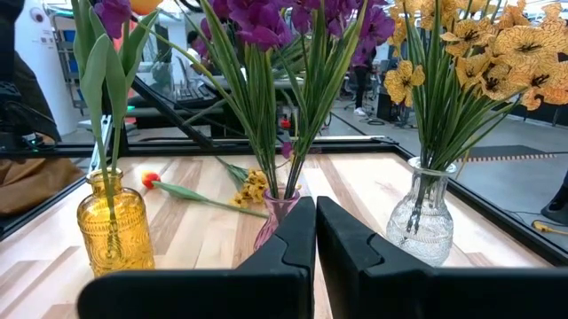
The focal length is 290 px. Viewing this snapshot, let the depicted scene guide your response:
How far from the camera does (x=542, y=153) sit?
3.503 m

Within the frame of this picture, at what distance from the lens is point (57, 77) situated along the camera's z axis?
359.0cm

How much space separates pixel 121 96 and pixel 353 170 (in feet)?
1.724

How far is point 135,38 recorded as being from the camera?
0.259m

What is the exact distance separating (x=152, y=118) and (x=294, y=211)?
1.078m

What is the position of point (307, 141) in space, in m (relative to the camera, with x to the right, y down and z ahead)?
(0.020, -0.019, 0.273)

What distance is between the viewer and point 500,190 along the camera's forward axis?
104.18 inches

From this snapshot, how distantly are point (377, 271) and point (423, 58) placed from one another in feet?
0.902

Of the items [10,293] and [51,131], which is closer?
[10,293]

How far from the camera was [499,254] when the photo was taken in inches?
15.06

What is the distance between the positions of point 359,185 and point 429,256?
0.271m

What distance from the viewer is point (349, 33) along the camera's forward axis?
0.756 feet

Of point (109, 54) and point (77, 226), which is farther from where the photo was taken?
point (77, 226)

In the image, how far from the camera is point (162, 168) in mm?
668

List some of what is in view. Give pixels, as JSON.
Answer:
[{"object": "pink vase", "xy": [277, 220]}, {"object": "clear vase", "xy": [426, 225]}]

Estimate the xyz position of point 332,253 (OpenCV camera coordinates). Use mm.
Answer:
(13, 25, 78)

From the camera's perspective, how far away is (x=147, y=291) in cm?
3.4

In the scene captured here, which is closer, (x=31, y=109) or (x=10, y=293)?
(x=10, y=293)
